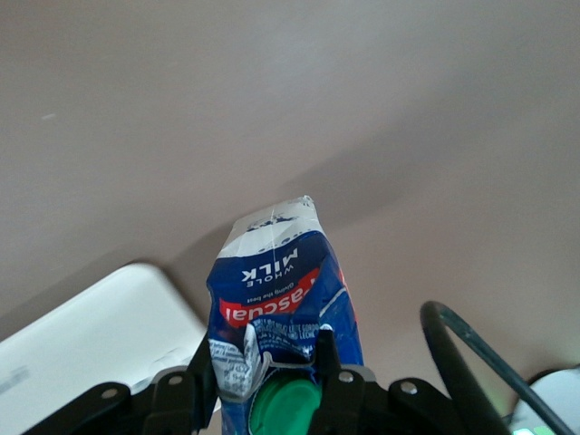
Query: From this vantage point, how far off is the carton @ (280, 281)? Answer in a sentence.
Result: In camera coordinates, the carton @ (280, 281) has a depth of 17.6 centimetres.
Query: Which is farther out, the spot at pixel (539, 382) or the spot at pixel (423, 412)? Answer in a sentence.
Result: From the camera's viewpoint, the farther of the spot at pixel (539, 382) and the spot at pixel (423, 412) is the spot at pixel (539, 382).
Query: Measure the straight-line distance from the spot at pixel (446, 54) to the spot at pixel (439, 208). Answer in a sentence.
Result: The segment joining the spot at pixel (446, 54) and the spot at pixel (439, 208) has a length of 19.1 centimetres.
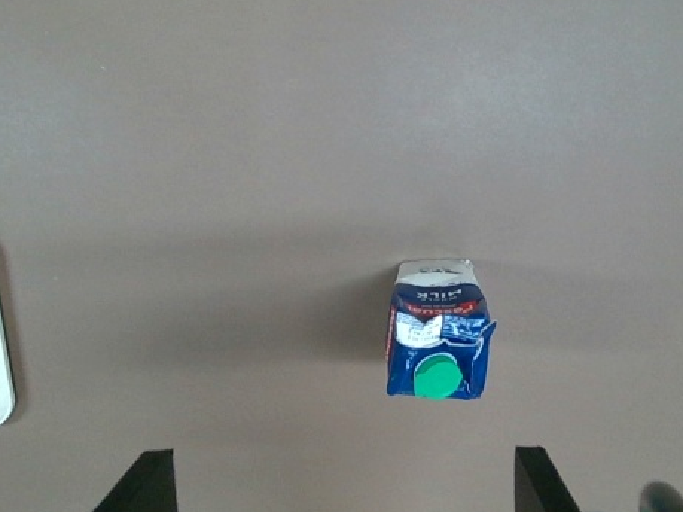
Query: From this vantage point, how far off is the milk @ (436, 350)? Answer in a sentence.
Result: In camera coordinates, the milk @ (436, 350) has a depth of 39.5 centimetres.
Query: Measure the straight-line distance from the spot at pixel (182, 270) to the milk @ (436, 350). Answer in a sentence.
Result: The segment joining the spot at pixel (182, 270) and the milk @ (436, 350) has a length of 31.9 centimetres.
